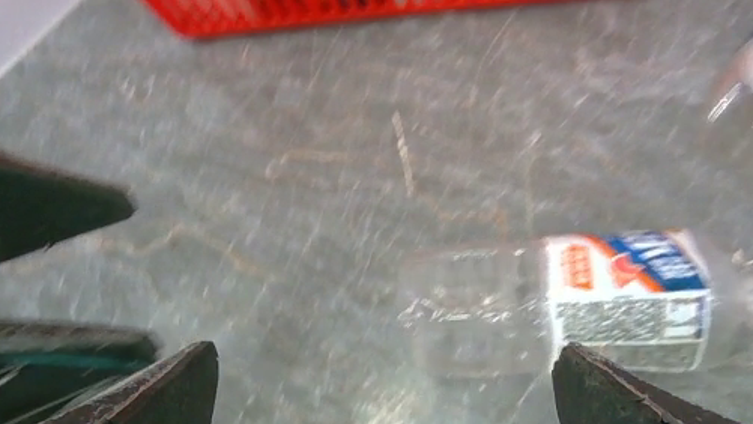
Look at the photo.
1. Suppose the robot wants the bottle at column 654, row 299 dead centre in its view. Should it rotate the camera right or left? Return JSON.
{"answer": "right"}
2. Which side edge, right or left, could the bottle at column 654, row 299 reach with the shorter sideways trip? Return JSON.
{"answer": "right"}
